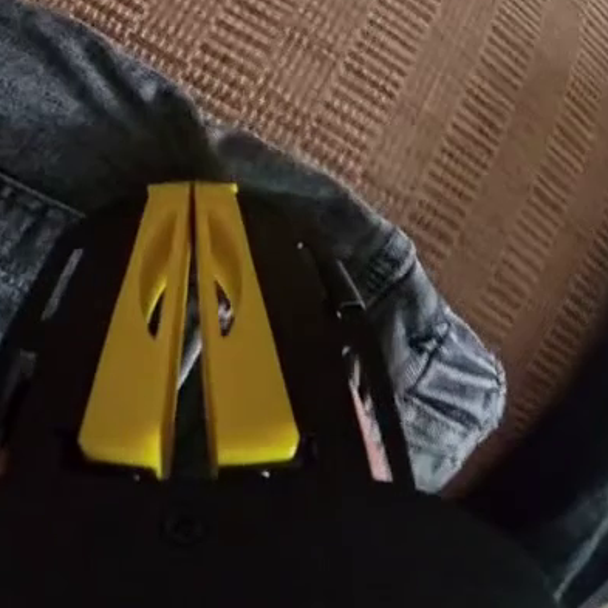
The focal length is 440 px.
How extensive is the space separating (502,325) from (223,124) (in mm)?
215

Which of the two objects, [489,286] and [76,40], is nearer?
[76,40]

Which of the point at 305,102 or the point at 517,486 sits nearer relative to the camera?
the point at 305,102

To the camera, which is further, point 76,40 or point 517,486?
point 517,486

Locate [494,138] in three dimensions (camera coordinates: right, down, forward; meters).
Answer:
(0.118, -0.091, 0.243)

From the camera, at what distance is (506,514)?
0.944 feet

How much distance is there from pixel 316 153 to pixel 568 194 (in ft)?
0.589

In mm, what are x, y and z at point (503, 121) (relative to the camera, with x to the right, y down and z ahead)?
(126, -102, 243)

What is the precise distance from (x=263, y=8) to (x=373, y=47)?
0.064 metres

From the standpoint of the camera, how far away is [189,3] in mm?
184

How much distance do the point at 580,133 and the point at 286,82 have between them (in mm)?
206

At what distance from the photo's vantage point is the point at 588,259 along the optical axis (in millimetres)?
286

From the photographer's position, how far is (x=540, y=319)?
0.946 ft

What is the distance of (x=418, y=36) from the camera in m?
0.218

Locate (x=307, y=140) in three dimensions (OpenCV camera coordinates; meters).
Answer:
(0.003, -0.083, 0.217)

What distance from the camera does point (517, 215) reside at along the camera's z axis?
0.261 metres

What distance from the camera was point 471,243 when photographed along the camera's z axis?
258 millimetres

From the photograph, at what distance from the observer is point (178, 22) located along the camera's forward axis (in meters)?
0.185

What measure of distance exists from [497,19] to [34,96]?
27.3cm

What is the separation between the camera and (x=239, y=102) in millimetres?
205

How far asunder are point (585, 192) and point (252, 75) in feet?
0.778
